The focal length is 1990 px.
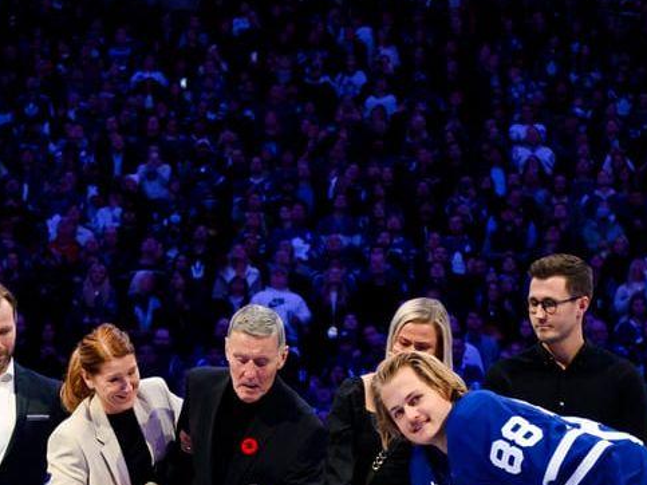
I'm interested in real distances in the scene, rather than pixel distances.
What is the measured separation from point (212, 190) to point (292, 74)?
103 inches

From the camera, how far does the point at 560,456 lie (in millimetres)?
5538

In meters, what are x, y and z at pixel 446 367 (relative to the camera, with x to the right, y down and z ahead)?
(0.36, 0.37, 5.97)

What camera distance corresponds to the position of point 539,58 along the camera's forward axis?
20631 mm

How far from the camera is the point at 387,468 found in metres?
7.21

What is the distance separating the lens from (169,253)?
16748 millimetres

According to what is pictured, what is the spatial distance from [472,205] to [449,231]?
1.93 ft

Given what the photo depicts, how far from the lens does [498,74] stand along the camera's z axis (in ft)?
66.6

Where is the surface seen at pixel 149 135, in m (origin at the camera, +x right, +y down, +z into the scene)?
(-1.64, -1.00, 18.70)

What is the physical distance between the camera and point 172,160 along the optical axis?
60.5 ft

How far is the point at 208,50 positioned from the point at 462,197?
3.92m

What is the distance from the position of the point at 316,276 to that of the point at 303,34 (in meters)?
5.62

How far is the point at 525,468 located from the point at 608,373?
1.66 m

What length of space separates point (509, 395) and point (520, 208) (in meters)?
10.3

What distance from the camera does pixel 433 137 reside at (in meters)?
19.2

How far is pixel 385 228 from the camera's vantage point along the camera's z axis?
1677 cm

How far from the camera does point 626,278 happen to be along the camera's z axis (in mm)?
16409

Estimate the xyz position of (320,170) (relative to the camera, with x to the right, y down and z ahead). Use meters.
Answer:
(-0.03, -0.65, 18.15)
